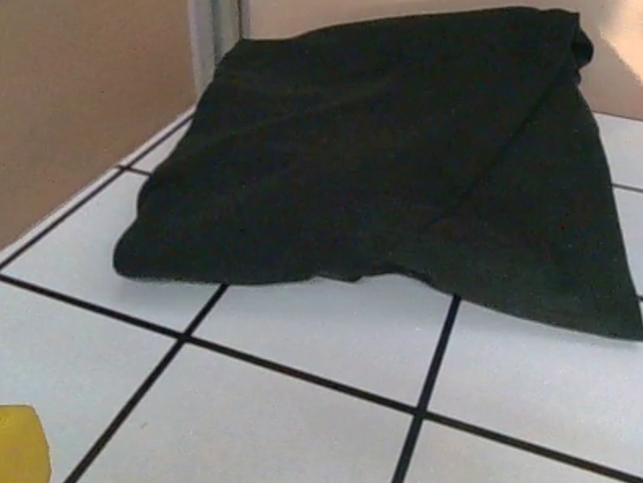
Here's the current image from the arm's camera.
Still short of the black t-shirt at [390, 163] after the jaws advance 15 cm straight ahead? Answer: yes
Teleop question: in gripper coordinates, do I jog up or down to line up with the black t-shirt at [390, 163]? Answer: down
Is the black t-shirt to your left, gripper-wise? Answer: no
